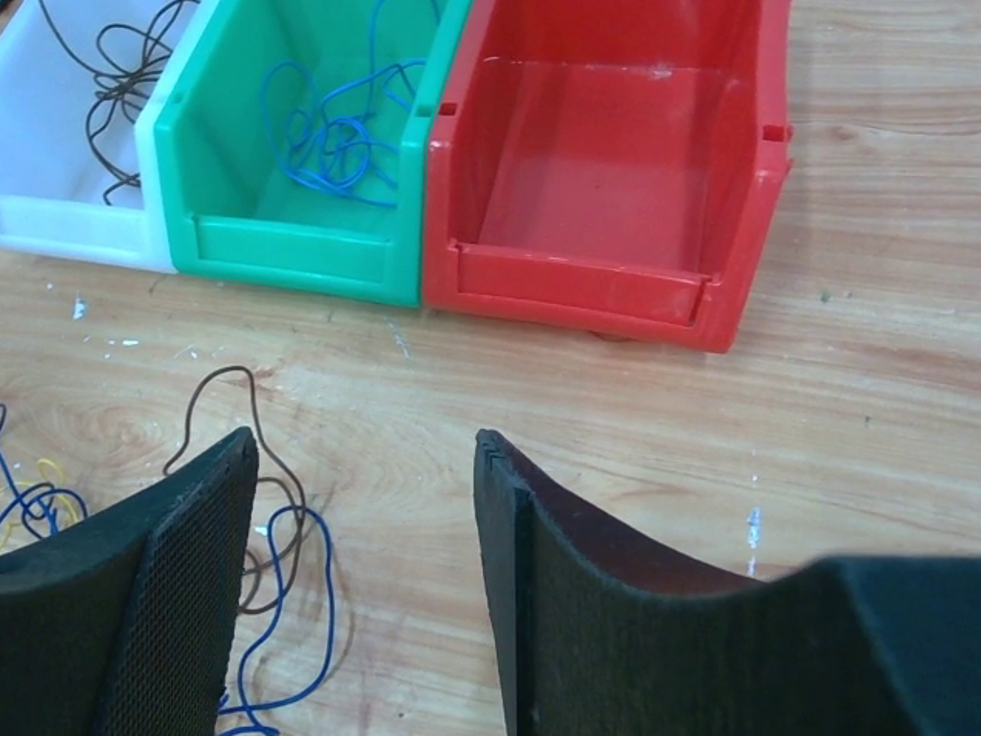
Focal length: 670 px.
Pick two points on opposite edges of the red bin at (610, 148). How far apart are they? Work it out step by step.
Physical size: about 12.1 cm
Opposite edges: (429, 153), (786, 175)
Size in the image = sqrt((786 - 429)^2 + (175 - 153)^2) = 358 px
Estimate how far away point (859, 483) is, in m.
0.240
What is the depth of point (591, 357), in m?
0.282
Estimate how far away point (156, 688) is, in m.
0.087
